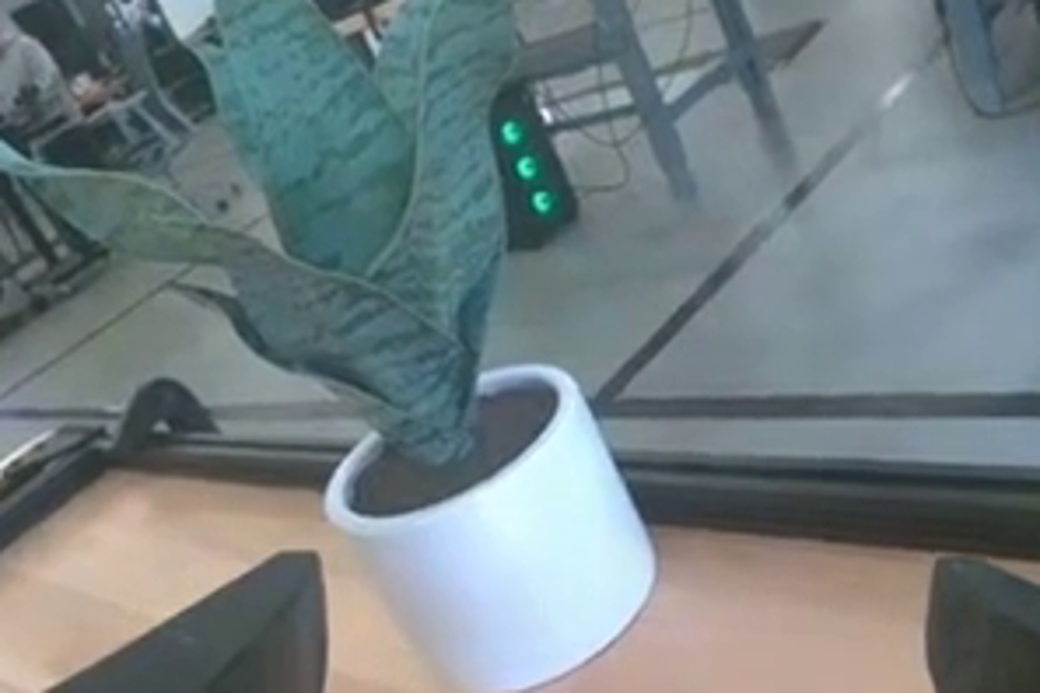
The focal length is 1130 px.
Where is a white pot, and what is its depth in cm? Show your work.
Position in the image: (488, 533)
Endpoints: (385, 601), (619, 474)
Apparent size = √((619 − 385)² + (601 − 474)²) = 266 px
Actual size ≈ 8.8 cm
Distance = focal length × actual size ÷ apparent size = 1130 × 8.8 ÷ 266 = 37.4 cm
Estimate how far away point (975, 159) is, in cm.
274.7
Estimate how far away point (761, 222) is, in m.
2.87
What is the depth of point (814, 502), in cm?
38.0
